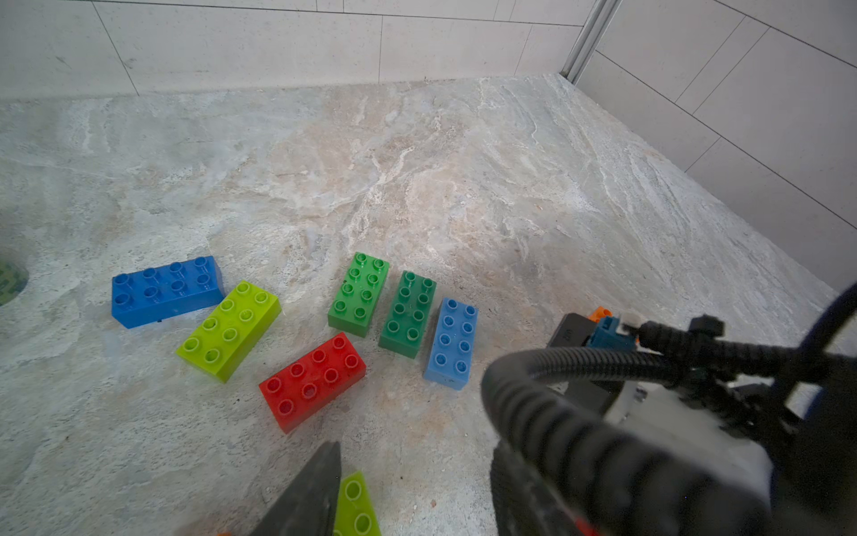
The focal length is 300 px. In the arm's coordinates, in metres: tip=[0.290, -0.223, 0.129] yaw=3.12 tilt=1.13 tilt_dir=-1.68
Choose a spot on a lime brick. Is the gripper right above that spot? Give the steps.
Lime brick: pixel (355, 506)
Where the gripper would land: (382, 486)
Gap right in the image ≈ -0.015 m
Gap up in the image ≈ -0.010 m
Image right, in the arm's axes = (cos(yaw), sin(yaw)) = (cos(3.12), sin(3.12)) = (-1.000, 0.022)
Image up, in the arm's axes = (-sin(yaw), cos(yaw)) = (-0.022, -1.000)
Move = gap right × image right + gap up × image up = -0.015 × (-1.000, 0.022) + (-0.010) × (-0.022, -1.000) = (0.015, 0.010) m
Target = tip + move = (0.290, -0.223) + (0.015, 0.010) = (0.305, -0.213) m
Distance to move = √(0.015² + 0.010²) = 0.018 m
Lined up (within 0.02 m)? 0.018 < 0.02, so yes
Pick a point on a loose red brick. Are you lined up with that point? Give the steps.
Loose red brick: pixel (311, 380)
Where the gripper would land: (382, 486)
Gap right in the image ≈ -0.052 m
Gap up in the image ≈ 0.053 m
Image right, in the arm's axes = (cos(yaw), sin(yaw)) = (cos(3.12), sin(3.12)) = (-1.000, 0.022)
Image up, in the arm's axes = (-sin(yaw), cos(yaw)) = (-0.022, -1.000)
Move = gap right × image right + gap up × image up = -0.052 × (-1.000, 0.022) + 0.053 × (-0.022, -1.000) = (0.051, -0.054) m
Target = tip + move = (0.290, -0.223) + (0.051, -0.054) = (0.341, -0.277) m
Distance to move = √(0.051² + (-0.054)²) = 0.074 m
Lined up (within 0.02 m)? 0.074 ≥ 0.02, so no
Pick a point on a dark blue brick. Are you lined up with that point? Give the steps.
Dark blue brick: pixel (164, 290)
Where the gripper would land: (382, 486)
Gap right in the image ≈ -0.163 m
Gap up in the image ≈ 0.106 m
Image right, in the arm's axes = (cos(yaw), sin(yaw)) = (cos(3.12), sin(3.12)) = (-1.000, 0.022)
Image up, in the arm's axes = (-sin(yaw), cos(yaw)) = (-0.022, -1.000)
Move = gap right × image right + gap up × image up = -0.163 × (-1.000, 0.022) + 0.106 × (-0.022, -1.000) = (0.161, -0.110) m
Target = tip + move = (0.290, -0.223) + (0.161, -0.110) = (0.451, -0.333) m
Distance to move = √(0.161² + (-0.110)²) = 0.195 m
Lined up (within 0.02 m)? 0.195 ≥ 0.02, so no
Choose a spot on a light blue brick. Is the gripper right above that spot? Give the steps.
Light blue brick: pixel (451, 343)
Where the gripper would land: (382, 486)
Gap right in the image ≈ 0.045 m
Gap up in the image ≈ 0.086 m
Image right, in the arm's axes = (cos(yaw), sin(yaw)) = (cos(3.12), sin(3.12)) = (-1.000, 0.022)
Image up, in the arm's axes = (-sin(yaw), cos(yaw)) = (-0.022, -1.000)
Move = gap right × image right + gap up × image up = 0.045 × (-1.000, 0.022) + 0.086 × (-0.022, -1.000) = (-0.047, -0.085) m
Target = tip + move = (0.290, -0.223) + (-0.047, -0.085) = (0.243, -0.308) m
Distance to move = √((-0.047)² + (-0.085)²) = 0.097 m
Lined up (within 0.02 m)? 0.097 ≥ 0.02, so no
